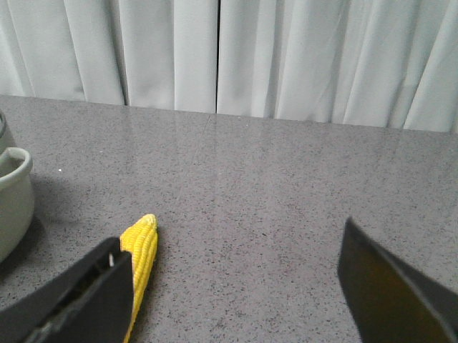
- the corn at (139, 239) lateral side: Left
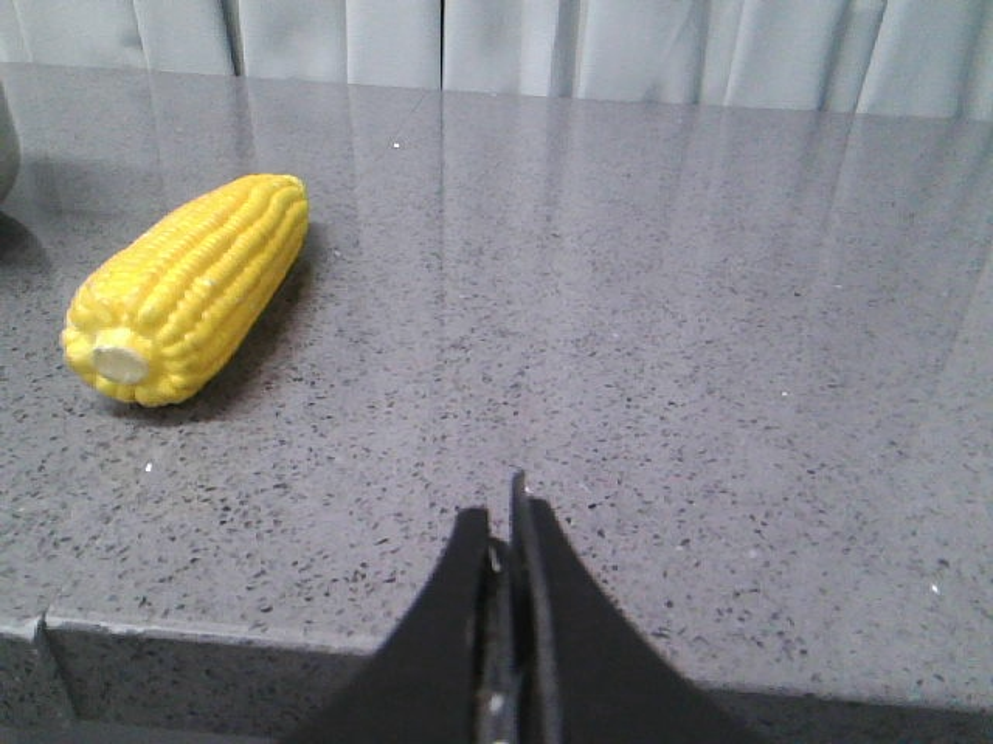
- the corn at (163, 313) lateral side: Left
